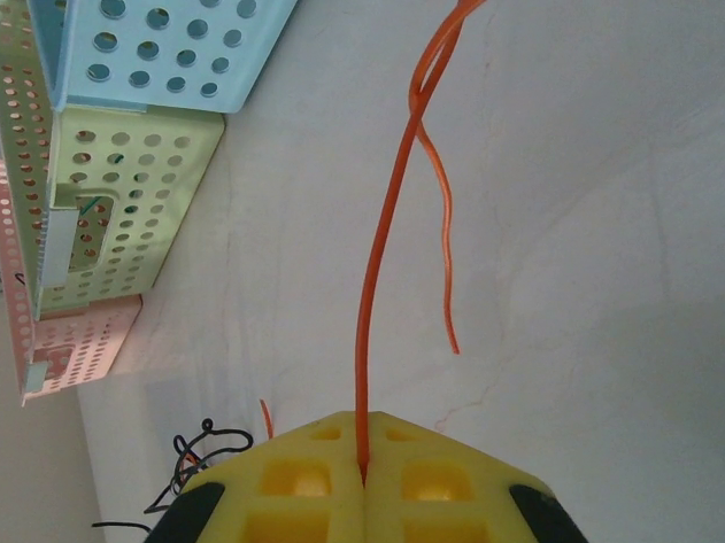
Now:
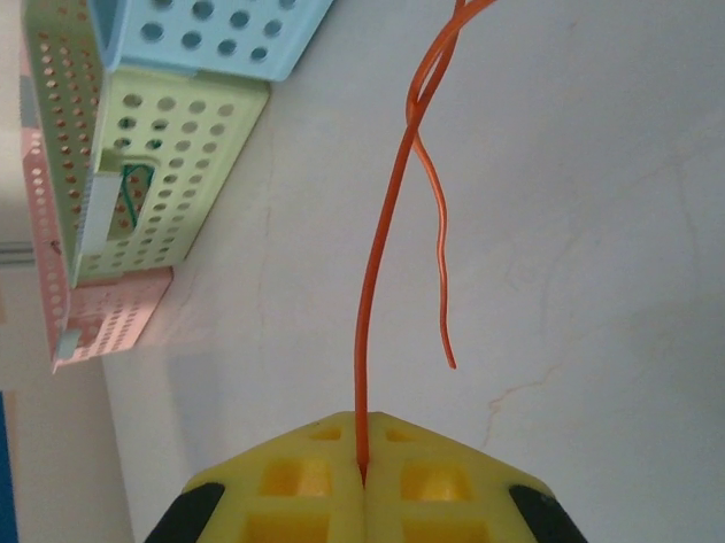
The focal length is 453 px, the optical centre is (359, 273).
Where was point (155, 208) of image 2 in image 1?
[118, 238]
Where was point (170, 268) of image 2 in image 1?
[139, 295]
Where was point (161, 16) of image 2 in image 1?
[106, 57]
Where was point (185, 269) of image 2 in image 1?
[153, 296]
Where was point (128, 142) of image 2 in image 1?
[84, 176]
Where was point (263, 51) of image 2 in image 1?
[213, 86]
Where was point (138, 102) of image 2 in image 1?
[91, 138]
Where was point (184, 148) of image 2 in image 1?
[142, 180]
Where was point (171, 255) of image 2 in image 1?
[138, 283]
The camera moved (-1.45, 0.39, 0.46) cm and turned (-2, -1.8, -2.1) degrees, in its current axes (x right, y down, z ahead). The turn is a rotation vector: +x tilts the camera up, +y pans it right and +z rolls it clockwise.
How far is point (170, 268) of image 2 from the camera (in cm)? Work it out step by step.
In image 1: (139, 295)
Lens distortion: small
Without the rotation = (139, 295) rotated by (2, 1.8, 2.1) degrees = (156, 271)
Shift in x = 156 - 170 = -14 px
Pixels from centre = 156 - 359 = -203 px
Depth = (focal length * move right - pixels from centre * move ahead) / shift = (453 * (-1.45) - (-203) * 0.46) / (-14) = (-656.85 - (-93.38)) / (-14) = -563.47 / (-14) = 40.2 cm
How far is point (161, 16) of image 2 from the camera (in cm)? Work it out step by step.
In image 1: (106, 57)
Lens distortion: small
Without the rotation = (106, 57) rotated by (2, 1.8, 2.1) degrees = (128, 32)
Shift in x = 128 - 161 = -33 px
Pixels from centre = 128 - 359 = -231 px
Depth = (focal length * move right - pixels from centre * move ahead) / shift = (453 * (-1.45) - (-231) * 0.46) / (-33) = (-656.85 - (-106.26)) / (-33) = -550.59 / (-33) = 16.7 cm
